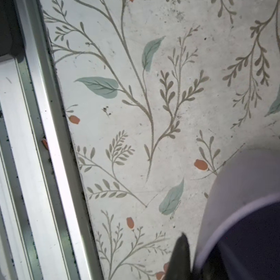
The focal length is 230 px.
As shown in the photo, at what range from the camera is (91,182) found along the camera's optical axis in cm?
20.5

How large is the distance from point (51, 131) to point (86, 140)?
2.9cm

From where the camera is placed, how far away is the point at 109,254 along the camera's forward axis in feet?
0.681

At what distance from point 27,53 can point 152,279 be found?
19.4 centimetres

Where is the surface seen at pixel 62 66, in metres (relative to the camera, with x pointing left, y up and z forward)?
(0.058, 0.055, 0.201)

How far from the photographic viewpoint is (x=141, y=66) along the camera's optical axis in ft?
0.603

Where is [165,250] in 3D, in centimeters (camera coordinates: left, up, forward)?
(-2.2, -8.1, 19.4)

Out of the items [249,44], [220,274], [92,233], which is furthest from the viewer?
[92,233]

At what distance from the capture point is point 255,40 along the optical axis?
0.514 ft

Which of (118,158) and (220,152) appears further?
(118,158)

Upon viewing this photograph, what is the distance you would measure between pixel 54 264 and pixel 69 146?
0.090 m

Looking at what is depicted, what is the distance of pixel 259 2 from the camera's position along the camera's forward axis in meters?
0.153

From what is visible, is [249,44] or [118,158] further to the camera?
[118,158]

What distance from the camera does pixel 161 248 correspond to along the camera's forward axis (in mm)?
194

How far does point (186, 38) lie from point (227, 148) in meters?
0.085

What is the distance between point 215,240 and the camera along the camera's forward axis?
71 millimetres

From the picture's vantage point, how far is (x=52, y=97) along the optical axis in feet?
0.679

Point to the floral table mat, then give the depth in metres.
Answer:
(164,57), 0.178 metres
